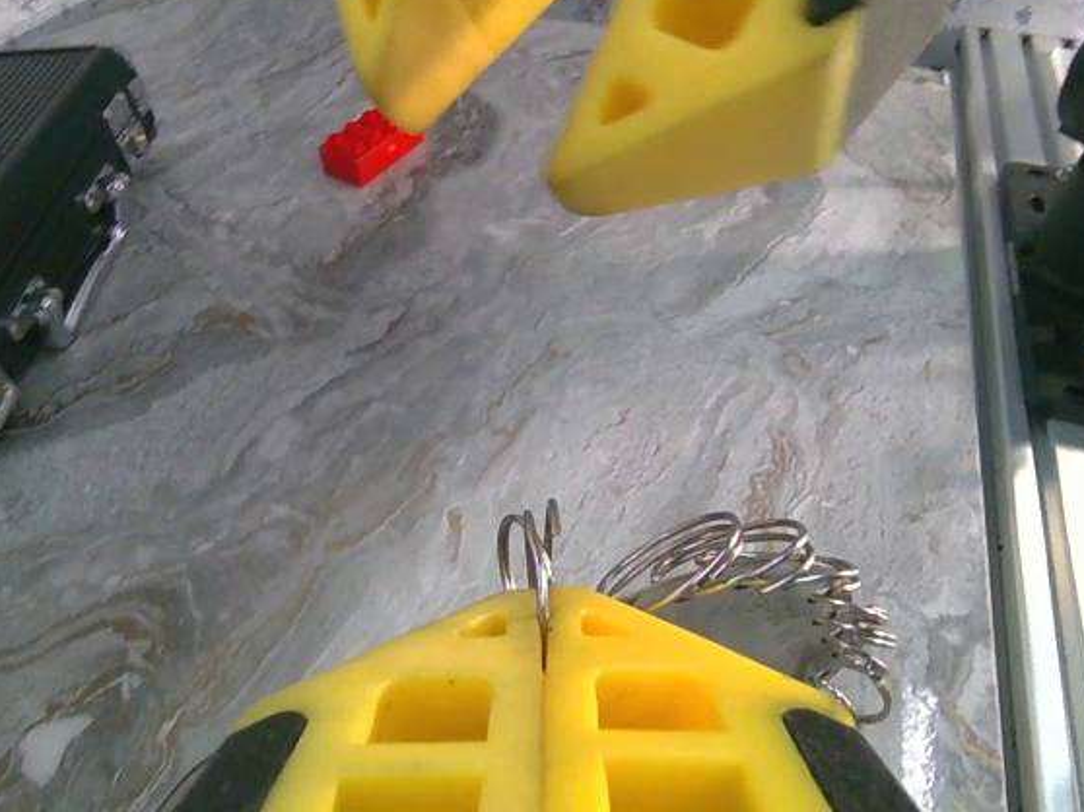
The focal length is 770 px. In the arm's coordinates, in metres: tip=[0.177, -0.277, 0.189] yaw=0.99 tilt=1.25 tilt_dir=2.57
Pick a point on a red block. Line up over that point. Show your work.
Red block: at (370, 146)
Going straight down, the gripper lands: below the image
Gap right in the image ≈ -0.107 m
Gap up in the image ≈ 0.372 m
Image right, in the arm's axes = (cos(yaw), sin(yaw)) = (cos(0.99), sin(0.99)) = (0.549, 0.836)
Image up, in the arm's axes = (-sin(yaw), cos(yaw)) = (-0.836, 0.549)
Move = gap right × image right + gap up × image up = -0.107 × (0.549, 0.836) + 0.372 × (-0.836, 0.549) = (-0.370, 0.115) m
New position = tip + move = (0.177, -0.277) + (-0.370, 0.115) = (-0.193, -0.162) m
Length of the move = √((-0.370)² + 0.115²) = 0.387 m
Lined up before the move (within 0.02 m)? 0.387 ≥ 0.02, so no
